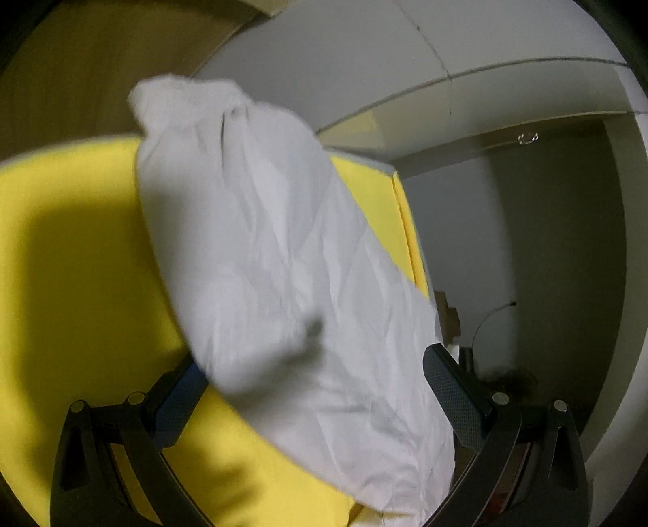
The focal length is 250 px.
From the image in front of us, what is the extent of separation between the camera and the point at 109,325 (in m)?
0.082

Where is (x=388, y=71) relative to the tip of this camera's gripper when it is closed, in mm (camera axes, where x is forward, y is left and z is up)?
(71, -77, 253)

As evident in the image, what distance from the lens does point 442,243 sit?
1655 millimetres

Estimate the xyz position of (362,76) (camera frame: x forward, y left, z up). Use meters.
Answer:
(0.218, -0.050, 0.220)

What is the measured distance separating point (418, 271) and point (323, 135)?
1.131 ft

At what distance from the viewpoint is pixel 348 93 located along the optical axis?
23.4 centimetres

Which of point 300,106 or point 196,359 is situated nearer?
point 196,359

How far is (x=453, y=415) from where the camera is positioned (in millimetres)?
73

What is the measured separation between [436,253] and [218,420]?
185.1cm

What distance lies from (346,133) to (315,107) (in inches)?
2.02

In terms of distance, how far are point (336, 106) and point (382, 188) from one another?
0.235 metres

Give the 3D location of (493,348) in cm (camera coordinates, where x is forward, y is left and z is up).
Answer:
(162.2, -144.5, -63.6)

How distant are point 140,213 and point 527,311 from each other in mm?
2165

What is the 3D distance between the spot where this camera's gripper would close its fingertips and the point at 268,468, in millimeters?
107

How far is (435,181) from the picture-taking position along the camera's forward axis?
1.547 m

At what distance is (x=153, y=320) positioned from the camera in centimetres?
10.1

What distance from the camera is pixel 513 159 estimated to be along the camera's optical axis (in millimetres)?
1187

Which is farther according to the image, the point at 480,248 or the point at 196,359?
the point at 480,248

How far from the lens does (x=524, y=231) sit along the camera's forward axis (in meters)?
1.292

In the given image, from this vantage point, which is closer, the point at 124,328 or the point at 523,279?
the point at 124,328

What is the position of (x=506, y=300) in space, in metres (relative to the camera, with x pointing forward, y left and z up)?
(1.491, -1.412, -0.218)

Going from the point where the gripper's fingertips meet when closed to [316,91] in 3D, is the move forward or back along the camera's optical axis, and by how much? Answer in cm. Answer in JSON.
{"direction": "forward", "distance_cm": 11.8}

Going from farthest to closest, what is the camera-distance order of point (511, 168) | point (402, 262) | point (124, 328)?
point (511, 168), point (402, 262), point (124, 328)

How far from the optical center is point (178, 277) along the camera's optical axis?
10.3 cm

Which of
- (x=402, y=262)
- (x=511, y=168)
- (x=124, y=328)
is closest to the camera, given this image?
(x=124, y=328)

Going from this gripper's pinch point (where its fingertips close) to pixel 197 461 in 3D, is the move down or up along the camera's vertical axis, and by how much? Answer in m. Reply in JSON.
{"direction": "down", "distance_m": 0.069}

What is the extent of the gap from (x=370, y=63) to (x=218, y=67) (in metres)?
0.185
